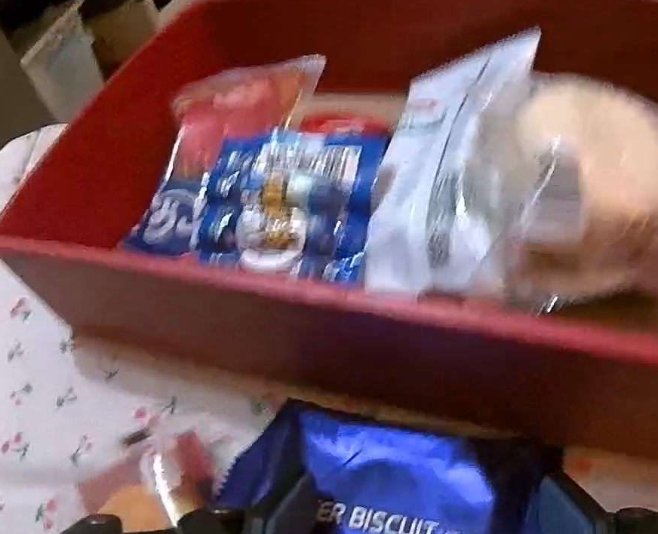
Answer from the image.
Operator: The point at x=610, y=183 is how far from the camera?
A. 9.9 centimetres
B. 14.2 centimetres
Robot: B. 14.2 centimetres
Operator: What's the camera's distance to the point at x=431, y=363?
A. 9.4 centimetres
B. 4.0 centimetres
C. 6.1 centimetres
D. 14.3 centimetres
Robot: D. 14.3 centimetres
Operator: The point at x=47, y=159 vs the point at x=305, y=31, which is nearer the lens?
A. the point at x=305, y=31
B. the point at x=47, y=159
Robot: B. the point at x=47, y=159
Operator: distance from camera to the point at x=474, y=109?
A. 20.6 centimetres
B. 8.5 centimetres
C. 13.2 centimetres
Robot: A. 20.6 centimetres
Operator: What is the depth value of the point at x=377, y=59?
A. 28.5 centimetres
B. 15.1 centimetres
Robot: A. 28.5 centimetres
